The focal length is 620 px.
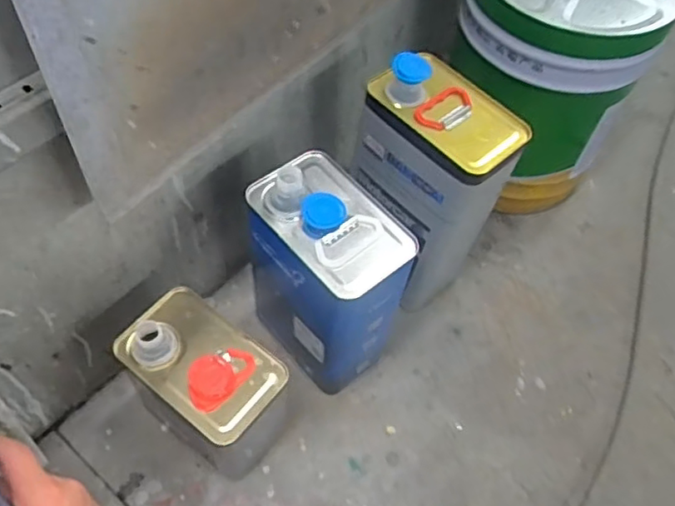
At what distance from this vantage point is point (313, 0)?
61.2 centimetres

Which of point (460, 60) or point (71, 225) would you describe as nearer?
point (71, 225)

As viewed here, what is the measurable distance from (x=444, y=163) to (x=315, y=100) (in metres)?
0.243

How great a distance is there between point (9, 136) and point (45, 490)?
0.798 feet

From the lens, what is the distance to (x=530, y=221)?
99.5cm

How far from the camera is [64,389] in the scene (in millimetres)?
734

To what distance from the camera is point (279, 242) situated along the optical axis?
627 millimetres

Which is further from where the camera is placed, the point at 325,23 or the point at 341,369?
the point at 341,369

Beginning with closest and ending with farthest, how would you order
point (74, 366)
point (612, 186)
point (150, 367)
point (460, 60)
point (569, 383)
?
point (150, 367) → point (74, 366) → point (569, 383) → point (460, 60) → point (612, 186)

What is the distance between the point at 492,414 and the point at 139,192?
52.4 cm

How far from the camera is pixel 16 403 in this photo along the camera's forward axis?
2.228 feet

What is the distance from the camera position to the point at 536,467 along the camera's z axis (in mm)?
775

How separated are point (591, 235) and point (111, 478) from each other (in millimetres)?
778

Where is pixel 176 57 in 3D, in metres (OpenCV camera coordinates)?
(-0.131, -0.158, 0.501)

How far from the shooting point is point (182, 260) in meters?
0.771

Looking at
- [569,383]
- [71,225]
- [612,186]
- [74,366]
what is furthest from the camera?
[612,186]

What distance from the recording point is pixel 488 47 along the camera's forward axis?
810 millimetres

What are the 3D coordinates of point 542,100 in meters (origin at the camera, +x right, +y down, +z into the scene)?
(0.296, -0.221, 0.894)

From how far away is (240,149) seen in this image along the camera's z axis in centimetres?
73.4

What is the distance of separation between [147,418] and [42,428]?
12.2cm

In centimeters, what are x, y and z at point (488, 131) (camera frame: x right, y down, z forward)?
(16.1, -13.0, 66.1)

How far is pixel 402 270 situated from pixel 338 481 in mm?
293

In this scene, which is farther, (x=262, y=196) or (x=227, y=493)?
(x=227, y=493)
